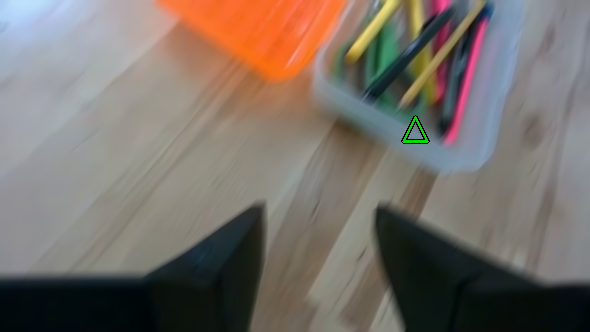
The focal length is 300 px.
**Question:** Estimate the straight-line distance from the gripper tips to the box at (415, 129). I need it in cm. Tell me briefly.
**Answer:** That's about 10.8 centimeters.

